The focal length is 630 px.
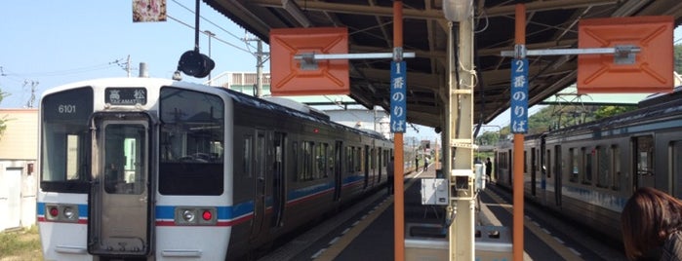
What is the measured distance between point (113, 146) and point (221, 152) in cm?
125

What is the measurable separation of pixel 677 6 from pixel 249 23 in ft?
19.7

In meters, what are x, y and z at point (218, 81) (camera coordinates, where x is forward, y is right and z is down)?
(39.62, -7.67, -3.08)

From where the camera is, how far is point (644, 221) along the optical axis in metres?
2.56

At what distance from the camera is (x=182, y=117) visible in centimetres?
750

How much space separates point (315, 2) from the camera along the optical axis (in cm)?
807

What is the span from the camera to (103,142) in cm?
735

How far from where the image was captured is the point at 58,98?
758 cm

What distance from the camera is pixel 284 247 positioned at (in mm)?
10898

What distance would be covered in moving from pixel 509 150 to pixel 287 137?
17471 millimetres

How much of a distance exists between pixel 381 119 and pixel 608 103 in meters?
24.5

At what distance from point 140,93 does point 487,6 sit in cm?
467

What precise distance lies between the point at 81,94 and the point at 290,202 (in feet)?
13.8

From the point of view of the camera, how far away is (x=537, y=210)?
61.6ft

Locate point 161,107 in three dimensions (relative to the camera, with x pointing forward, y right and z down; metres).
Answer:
(7.47, -2.11, -0.27)

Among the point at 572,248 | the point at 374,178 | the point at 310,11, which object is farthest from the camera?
the point at 374,178

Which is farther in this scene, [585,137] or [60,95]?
[585,137]

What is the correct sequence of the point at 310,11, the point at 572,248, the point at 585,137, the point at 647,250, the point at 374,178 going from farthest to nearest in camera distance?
the point at 374,178 → the point at 585,137 → the point at 572,248 → the point at 310,11 → the point at 647,250

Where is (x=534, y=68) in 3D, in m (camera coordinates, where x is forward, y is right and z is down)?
(13.53, 4.12, -1.32)

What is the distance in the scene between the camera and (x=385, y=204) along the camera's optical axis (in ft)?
64.4

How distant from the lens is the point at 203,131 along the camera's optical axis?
7.52 metres
